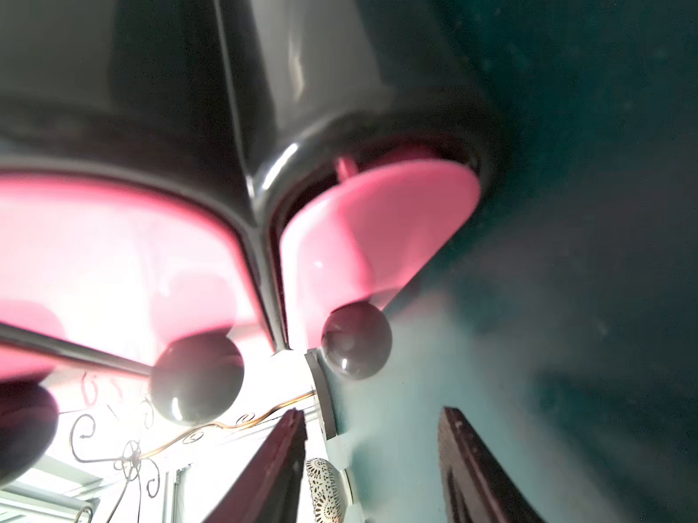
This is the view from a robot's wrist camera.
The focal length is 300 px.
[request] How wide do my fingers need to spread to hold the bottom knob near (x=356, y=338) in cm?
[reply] 2.9 cm.
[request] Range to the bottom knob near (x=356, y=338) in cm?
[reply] 11.5 cm.
